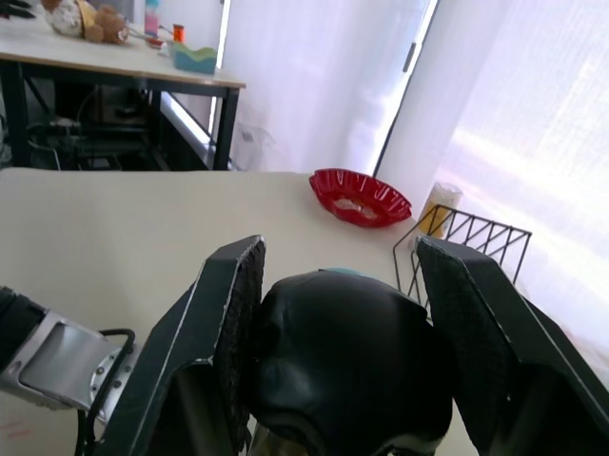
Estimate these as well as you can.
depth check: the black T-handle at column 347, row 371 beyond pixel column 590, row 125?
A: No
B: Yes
A
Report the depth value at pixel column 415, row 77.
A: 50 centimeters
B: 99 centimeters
B
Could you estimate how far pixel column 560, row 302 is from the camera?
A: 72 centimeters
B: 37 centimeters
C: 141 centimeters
A
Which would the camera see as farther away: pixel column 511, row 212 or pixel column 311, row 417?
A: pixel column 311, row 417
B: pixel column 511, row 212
B
